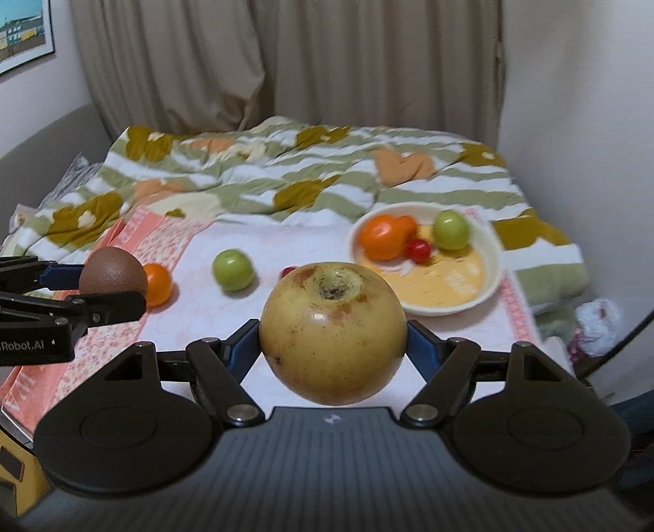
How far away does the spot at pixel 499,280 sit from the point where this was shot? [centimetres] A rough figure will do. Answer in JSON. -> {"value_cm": 31}
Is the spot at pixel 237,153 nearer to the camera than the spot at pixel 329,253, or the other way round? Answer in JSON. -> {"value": "spot at pixel 329,253"}
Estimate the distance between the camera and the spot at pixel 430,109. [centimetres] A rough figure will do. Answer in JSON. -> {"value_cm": 134}
